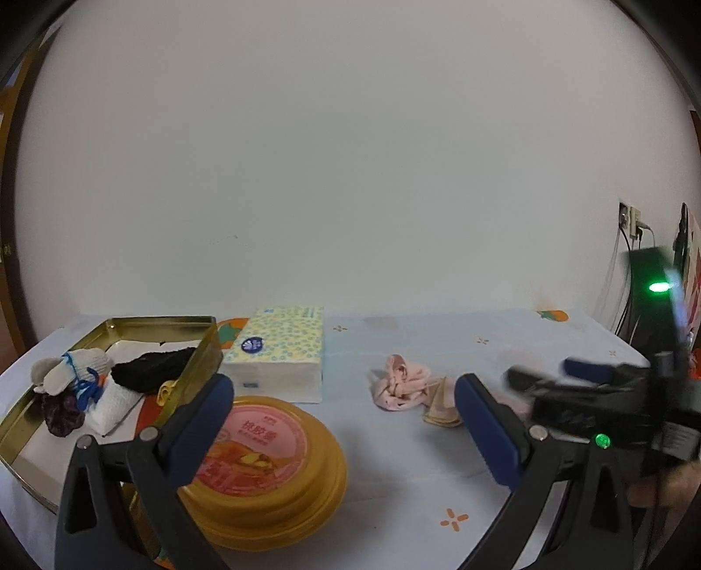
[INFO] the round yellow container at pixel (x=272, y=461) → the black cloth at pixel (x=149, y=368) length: 16cm.
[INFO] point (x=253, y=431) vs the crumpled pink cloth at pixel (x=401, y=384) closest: Point (x=253, y=431).
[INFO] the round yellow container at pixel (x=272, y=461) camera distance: 12cm.
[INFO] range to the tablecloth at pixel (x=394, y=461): 18cm.
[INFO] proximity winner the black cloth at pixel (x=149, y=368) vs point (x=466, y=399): Point (x=466, y=399).
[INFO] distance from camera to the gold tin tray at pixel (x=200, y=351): 24cm.
